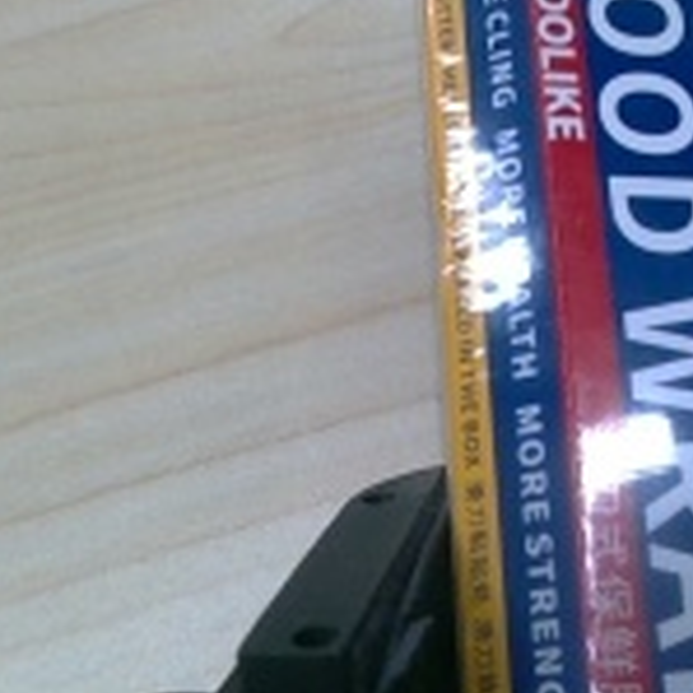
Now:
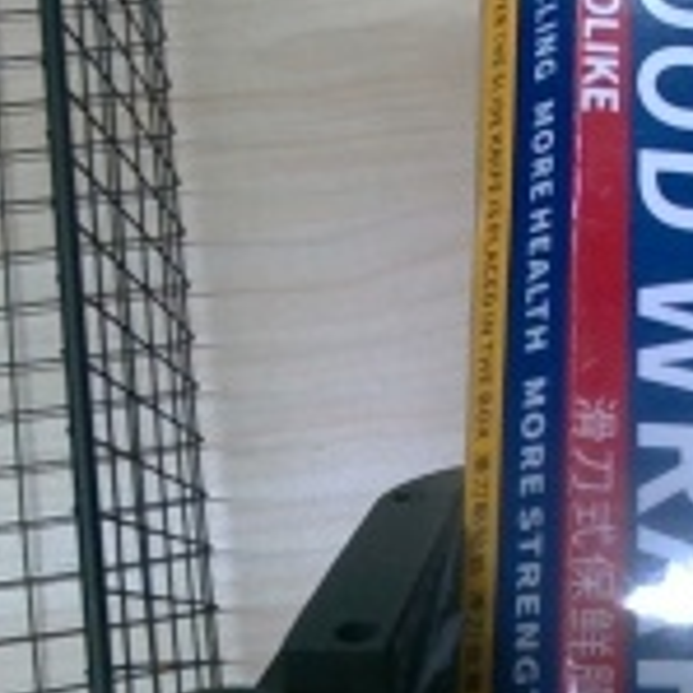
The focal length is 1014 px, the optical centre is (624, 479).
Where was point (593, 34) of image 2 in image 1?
moved
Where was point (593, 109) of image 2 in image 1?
moved
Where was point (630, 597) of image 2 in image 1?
moved
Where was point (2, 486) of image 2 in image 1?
out of view
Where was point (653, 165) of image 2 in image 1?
moved
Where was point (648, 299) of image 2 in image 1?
moved
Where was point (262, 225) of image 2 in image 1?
out of view
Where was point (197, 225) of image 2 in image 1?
out of view
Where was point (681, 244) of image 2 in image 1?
moved
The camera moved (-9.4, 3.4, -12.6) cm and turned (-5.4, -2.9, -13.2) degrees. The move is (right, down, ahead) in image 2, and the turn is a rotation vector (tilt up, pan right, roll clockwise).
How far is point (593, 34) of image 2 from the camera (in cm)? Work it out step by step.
Same point in image 1: it moved, so can't triangulate
Depth ≈ 9.7 cm
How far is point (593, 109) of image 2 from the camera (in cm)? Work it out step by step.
Same point in image 1: it moved, so can't triangulate
Depth ≈ 9.4 cm
